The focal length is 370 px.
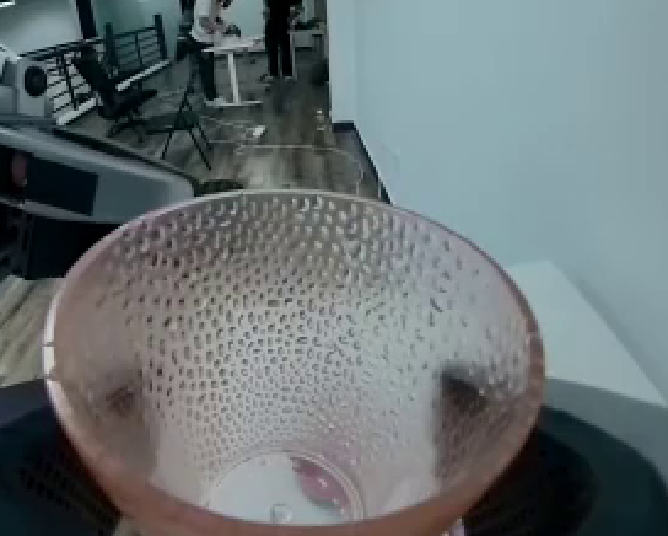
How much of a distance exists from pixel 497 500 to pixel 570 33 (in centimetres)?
75.1

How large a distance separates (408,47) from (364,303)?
1.684 meters

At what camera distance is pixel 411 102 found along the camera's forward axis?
155.4 centimetres

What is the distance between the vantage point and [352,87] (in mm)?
3029

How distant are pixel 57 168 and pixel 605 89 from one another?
0.708 m

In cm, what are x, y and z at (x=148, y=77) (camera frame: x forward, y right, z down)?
(389.4, -231.9, -232.3)

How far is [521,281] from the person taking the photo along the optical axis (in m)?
0.604

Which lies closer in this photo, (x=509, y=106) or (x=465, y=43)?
(x=509, y=106)

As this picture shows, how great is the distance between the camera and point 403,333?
0.117 metres

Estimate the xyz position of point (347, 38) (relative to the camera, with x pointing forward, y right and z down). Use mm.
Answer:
(2792, 153, -1938)

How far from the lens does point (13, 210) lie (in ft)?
0.525

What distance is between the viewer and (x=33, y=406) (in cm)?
6.7

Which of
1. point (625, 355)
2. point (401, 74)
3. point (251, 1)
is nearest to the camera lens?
point (625, 355)

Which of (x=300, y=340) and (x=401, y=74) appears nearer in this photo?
(x=300, y=340)

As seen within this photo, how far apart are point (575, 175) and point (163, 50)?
540.4 cm

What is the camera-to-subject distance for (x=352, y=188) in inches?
96.95

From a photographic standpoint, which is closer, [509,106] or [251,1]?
[509,106]

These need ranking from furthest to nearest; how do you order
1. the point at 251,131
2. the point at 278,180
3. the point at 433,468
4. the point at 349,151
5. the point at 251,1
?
the point at 251,1 > the point at 251,131 > the point at 349,151 > the point at 278,180 > the point at 433,468

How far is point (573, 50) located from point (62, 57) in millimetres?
5259

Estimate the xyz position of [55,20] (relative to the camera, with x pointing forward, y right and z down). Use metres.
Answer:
(3.471, -3.758, -3.183)

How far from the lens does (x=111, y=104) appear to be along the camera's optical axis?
117.76 inches

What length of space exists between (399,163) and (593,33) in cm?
144.0

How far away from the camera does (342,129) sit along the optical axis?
3.280m
